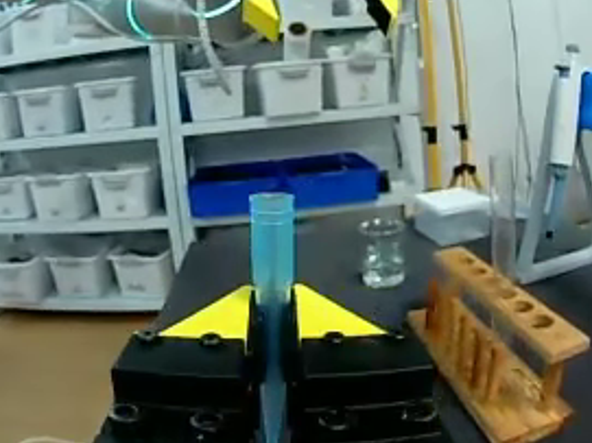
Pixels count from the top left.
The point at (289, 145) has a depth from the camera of 2.58 m.
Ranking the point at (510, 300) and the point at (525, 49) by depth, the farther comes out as the point at (525, 49).
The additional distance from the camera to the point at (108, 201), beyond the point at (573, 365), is 1.66 m.
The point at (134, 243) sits 2.41 m from the camera.
